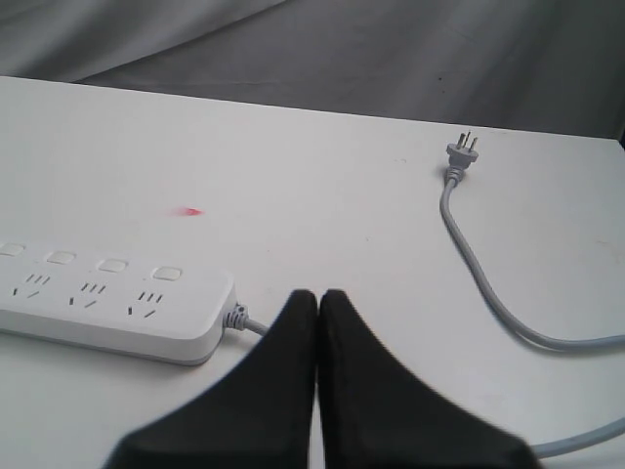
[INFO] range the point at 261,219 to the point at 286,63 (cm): 81.5
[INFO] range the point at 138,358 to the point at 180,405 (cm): 4.8
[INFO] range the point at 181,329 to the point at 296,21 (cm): 97.6
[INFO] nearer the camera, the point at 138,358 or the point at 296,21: point at 138,358
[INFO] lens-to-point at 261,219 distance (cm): 45.8
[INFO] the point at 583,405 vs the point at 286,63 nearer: point at 583,405
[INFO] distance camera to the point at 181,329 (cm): 29.8
